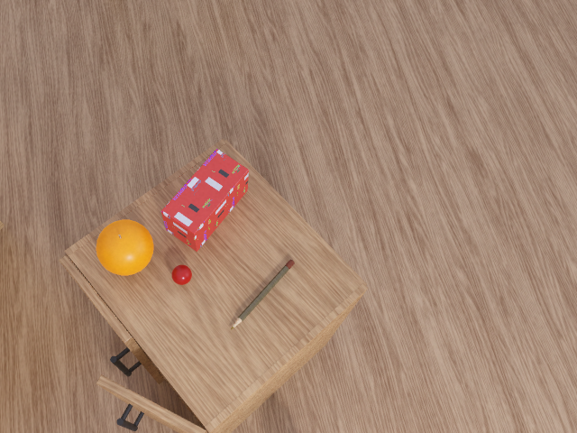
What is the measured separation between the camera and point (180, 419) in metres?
0.773

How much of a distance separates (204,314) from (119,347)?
0.482 m

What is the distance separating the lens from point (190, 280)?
0.855m

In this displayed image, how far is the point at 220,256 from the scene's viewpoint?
875mm

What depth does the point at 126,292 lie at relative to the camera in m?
0.838

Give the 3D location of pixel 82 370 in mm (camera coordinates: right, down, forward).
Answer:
(-442, 330, 1200)

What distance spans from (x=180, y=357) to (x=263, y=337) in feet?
0.403

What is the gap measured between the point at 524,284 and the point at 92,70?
1.239m

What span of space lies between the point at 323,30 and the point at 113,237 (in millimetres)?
1085

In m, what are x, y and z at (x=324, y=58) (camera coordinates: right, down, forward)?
(0.100, -0.448, 1.605)

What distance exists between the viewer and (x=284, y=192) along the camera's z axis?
141.9 cm

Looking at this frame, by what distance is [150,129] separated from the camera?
1.458m

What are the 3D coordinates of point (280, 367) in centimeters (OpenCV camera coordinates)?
(-1.1, 21.7, 81.4)

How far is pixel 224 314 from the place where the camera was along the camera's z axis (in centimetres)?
83.9

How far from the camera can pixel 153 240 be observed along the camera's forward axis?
87.6cm

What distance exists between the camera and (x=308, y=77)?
157.3cm

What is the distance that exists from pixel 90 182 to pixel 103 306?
2.075 feet

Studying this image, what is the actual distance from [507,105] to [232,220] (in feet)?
3.386
